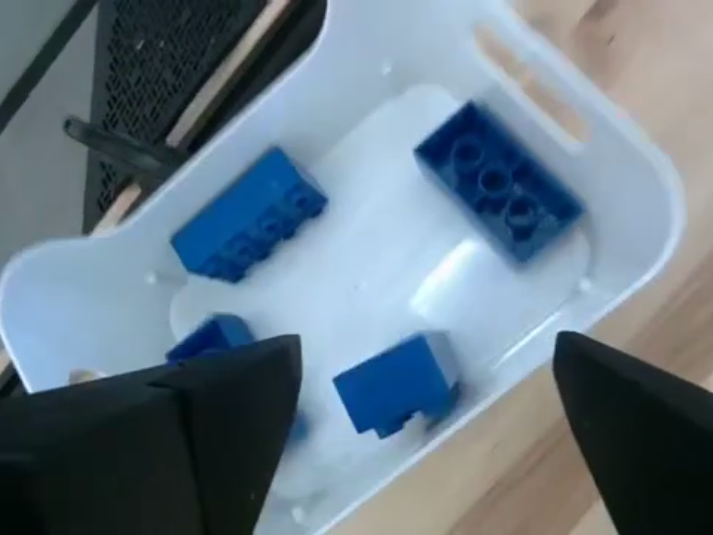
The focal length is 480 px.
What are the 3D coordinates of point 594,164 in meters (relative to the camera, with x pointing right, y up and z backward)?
(0.078, 0.034, -0.152)

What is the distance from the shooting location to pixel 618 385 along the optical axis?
0.078 meters

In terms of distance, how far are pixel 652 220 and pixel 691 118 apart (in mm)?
93

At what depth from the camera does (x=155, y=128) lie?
0.254m

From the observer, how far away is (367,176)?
8.94 inches

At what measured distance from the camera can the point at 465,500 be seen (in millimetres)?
195

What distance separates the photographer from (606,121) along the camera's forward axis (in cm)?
12.8

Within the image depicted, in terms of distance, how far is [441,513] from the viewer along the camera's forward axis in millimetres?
197

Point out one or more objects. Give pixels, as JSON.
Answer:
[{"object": "white tray", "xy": [617, 283]}]

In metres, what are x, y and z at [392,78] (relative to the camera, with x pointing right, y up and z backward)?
(0.016, 0.084, -0.214)

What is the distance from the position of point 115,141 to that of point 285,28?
100 millimetres

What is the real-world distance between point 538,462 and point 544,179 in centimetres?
11.3

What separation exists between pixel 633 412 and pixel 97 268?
0.190 m

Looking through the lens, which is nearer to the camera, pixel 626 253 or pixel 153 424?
pixel 153 424

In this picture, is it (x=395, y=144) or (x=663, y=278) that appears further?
(x=395, y=144)

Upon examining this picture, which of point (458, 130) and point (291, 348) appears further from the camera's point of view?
point (458, 130)

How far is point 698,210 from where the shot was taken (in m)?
0.185

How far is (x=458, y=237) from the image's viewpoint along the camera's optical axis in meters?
0.210
